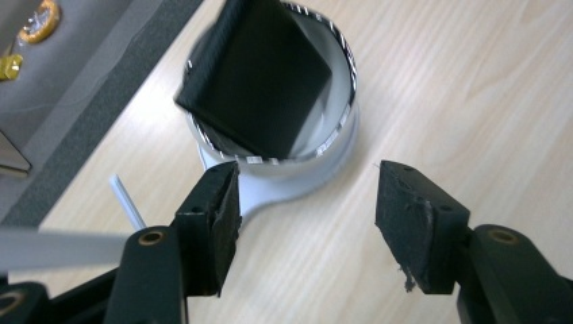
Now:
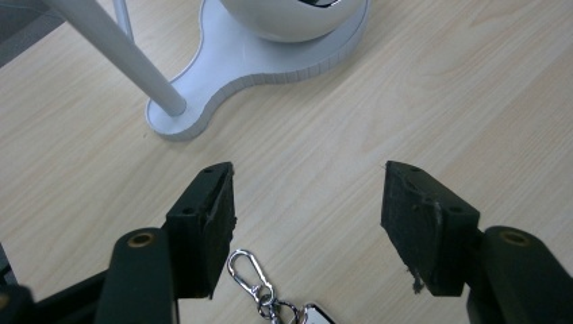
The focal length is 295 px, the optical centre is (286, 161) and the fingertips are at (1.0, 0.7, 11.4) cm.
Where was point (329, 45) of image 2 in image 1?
[328, 159]
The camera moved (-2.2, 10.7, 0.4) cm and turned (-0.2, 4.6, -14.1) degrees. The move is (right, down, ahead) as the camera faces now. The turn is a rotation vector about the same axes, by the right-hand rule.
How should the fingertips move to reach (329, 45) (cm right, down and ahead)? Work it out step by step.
Same point in image 1: (328, 159)
Lens distortion: small
Without the rotation = (328, 159) rotated by (0.2, -4.6, 14.1) degrees = (304, 165)
Disparity in y = 165 - 45 = 120 px
Pixels from centre = 165 - 161 = 4 px
Depth = (focal length × move down - pixels from centre × move ahead) / disparity = (295 × 10.7 - 4 × 0.4) / 120 = (3156.5 - 1.6) / 120 = 3154.9 / 120 = 26.3 cm
Right of the camera ≈ 3.8 cm
Down from the camera ≈ -10.5 cm
From the fingertips = (right, down, depth) - fingertips = (3.8, -10.5, 26.3) - (1.0, 0.7, 11.4) = (2.8, -11.2, 14.9) cm
If I closed now, would that point be between the fingertips? no
